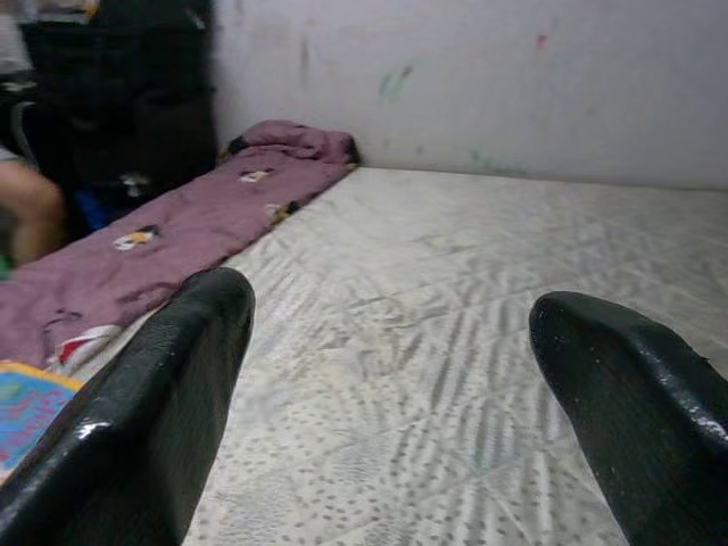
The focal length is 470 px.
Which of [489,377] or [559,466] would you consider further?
[489,377]

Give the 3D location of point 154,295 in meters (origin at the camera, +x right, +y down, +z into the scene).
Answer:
(-0.390, 0.040, 0.853)

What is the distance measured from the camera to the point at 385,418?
593 millimetres

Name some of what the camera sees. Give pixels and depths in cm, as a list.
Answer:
- crumpled mauve blanket (170, 228): 112.3 cm

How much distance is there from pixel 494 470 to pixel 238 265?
0.66 m

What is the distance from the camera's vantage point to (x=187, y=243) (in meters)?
1.03

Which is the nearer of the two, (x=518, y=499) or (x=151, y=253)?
(x=518, y=499)

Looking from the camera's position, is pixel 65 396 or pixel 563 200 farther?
pixel 563 200

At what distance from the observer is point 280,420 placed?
0.60m

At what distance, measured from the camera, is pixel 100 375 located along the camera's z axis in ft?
0.21

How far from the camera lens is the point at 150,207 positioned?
124.7cm

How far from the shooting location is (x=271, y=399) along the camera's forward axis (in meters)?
0.63

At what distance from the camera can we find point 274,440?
0.57 m

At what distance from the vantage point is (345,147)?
147.9 cm

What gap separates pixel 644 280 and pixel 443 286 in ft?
1.25

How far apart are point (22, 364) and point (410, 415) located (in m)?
0.58

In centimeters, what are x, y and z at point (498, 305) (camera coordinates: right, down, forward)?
(23.3, 5.6, 80.9)
